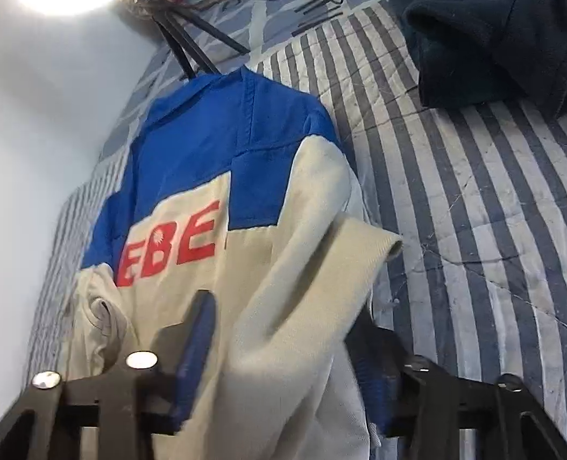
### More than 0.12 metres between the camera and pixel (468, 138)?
yep

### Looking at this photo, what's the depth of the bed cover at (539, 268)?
0.134 metres

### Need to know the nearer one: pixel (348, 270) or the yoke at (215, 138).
pixel (348, 270)

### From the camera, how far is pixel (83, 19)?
0.706 metres

